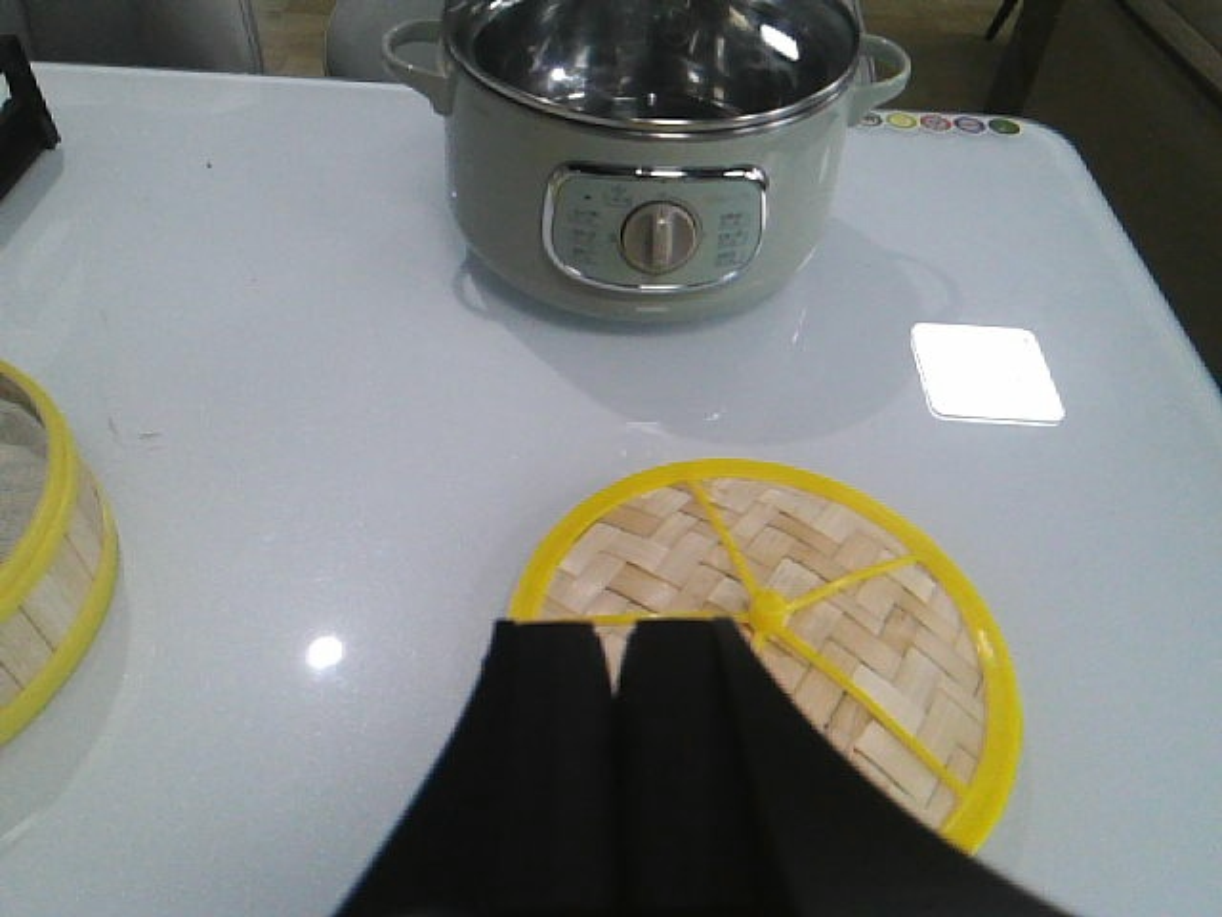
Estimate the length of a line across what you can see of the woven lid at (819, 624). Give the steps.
Real span ≈ 21.8 cm
Opposite edges: (578, 504), (1023, 726)
Apparent span = √((1023 - 578)² + (726 - 504)²) = 497 px
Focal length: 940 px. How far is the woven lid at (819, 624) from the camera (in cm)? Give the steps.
Distance = focal length · real span / apparent span = 940 · 21.8 / 497 = 41.2 cm
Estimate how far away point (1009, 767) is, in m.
0.384
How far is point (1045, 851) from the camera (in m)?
0.383
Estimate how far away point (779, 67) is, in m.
0.542
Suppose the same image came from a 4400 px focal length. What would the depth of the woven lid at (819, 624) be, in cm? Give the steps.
Distance = focal length · real span / apparent span = 4400 · 21.8 / 497 = 193.0 cm
